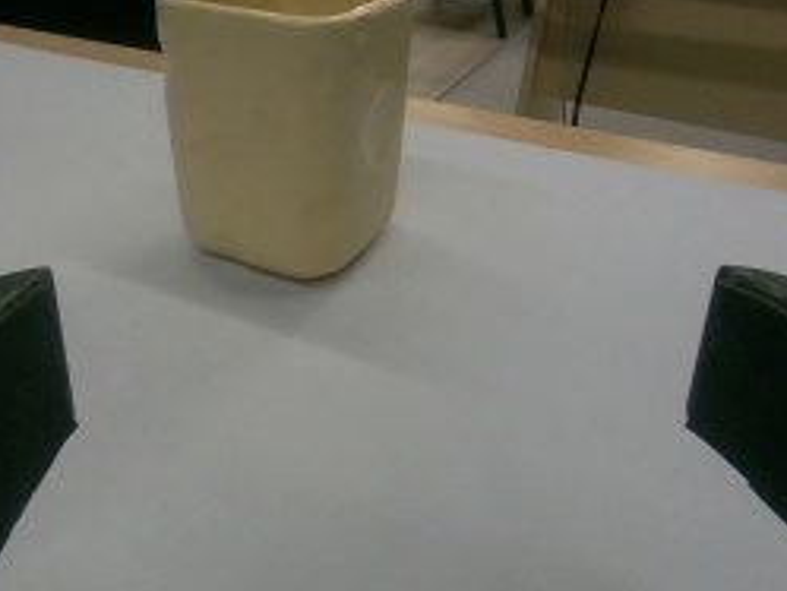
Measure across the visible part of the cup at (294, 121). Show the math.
Actual size ~ 9.9 cm
Endpoints: (169, 121), (402, 121)
Size in the image = 402 - 169 = 233 px
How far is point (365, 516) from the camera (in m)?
0.201
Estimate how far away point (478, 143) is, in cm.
43.1
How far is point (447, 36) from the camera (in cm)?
326.0
